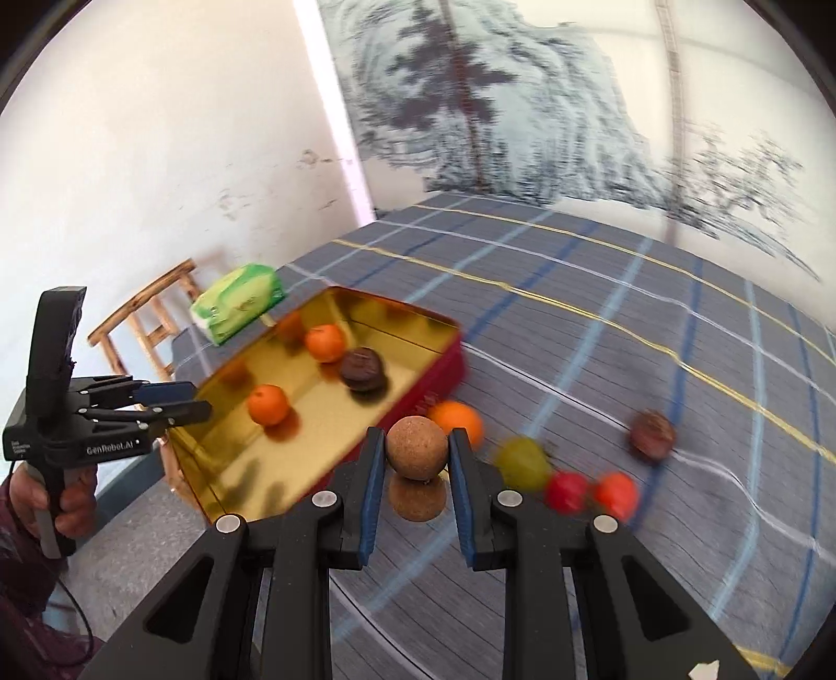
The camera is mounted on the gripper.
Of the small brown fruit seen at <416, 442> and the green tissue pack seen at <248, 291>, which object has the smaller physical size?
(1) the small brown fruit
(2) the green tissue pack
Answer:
(1)
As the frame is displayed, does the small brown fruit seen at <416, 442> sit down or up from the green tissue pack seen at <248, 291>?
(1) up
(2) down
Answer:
(2)
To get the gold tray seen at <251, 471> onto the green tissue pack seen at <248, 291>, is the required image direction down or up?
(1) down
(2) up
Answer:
(2)
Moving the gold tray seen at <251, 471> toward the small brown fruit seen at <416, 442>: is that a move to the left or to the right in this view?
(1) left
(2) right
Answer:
(2)
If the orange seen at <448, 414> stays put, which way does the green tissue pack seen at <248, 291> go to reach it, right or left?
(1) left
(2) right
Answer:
(2)
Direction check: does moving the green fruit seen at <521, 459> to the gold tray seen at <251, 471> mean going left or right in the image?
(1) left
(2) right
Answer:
(1)
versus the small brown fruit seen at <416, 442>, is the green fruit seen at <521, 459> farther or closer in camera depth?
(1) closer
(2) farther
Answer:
(2)
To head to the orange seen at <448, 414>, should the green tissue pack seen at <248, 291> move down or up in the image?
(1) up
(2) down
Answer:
(2)
